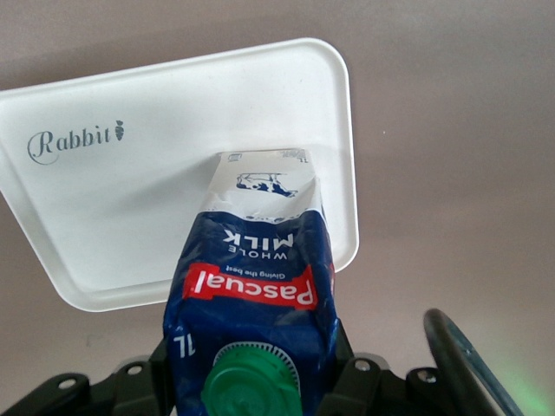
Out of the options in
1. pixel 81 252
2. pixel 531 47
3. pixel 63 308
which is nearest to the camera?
pixel 531 47

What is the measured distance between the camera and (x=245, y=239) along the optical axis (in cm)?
16.4

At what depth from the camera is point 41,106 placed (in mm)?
272

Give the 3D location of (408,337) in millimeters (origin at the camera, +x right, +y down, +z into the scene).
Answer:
(158, 158, 410)

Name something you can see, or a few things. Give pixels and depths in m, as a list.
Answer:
- tray (130, 199): 0.310 m
- dark blue carton (251, 269): 0.143 m

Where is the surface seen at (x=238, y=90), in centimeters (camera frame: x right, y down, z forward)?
(-3.4, -9.7, 27.4)

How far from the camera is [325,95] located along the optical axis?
10.95 inches

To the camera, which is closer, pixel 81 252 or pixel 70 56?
pixel 70 56

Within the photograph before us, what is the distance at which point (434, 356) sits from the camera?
0.336 feet

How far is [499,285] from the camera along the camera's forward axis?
0.382m

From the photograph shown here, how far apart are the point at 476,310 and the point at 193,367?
1.280 ft

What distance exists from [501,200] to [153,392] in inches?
14.13

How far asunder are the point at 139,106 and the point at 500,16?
300 millimetres

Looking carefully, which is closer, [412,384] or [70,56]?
[412,384]

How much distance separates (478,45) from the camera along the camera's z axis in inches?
10.72

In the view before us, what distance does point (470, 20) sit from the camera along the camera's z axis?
26.4 centimetres

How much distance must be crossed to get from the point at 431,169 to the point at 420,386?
0.256 m

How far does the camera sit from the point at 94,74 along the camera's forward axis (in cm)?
26.7
